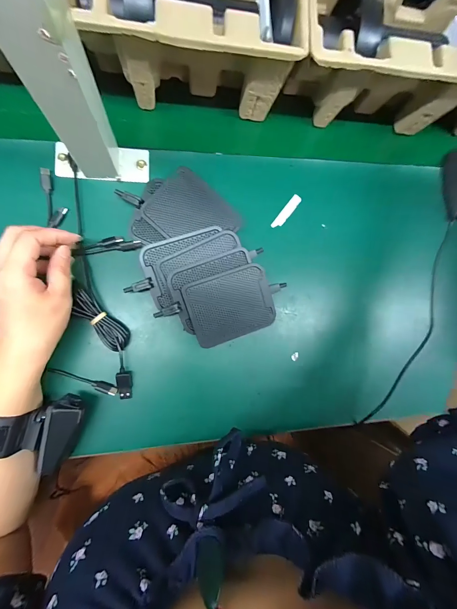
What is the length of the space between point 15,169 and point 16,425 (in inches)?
16.66

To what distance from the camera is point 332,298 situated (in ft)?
1.442

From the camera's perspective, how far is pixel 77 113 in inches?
8.46

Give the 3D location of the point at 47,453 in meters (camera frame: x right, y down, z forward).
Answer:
(-0.170, 0.140, 0.259)

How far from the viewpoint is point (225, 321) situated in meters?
0.330

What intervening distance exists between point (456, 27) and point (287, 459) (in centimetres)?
50.6

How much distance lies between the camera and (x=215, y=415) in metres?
0.369

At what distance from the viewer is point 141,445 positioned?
0.336 metres

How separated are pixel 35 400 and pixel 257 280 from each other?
256 mm

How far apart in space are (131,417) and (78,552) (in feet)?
0.482

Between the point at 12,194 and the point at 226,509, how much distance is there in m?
0.556

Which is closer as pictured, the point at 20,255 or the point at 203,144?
the point at 20,255

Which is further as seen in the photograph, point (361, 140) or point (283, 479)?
point (361, 140)

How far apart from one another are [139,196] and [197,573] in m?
0.337

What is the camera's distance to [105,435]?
319 mm

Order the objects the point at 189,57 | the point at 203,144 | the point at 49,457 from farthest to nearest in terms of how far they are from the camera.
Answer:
the point at 203,144
the point at 189,57
the point at 49,457

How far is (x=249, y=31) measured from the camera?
25.3 centimetres

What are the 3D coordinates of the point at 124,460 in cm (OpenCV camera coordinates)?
(-13.0, 19.4, 34.2)

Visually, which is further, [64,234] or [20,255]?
[64,234]

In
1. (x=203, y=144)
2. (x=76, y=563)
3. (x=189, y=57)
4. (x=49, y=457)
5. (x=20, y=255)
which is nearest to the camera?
(x=76, y=563)

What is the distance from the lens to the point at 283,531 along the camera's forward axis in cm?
18.0

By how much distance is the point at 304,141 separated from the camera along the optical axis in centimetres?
42.9

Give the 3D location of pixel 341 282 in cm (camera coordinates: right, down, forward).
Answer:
(17.7, -3.4, 43.0)
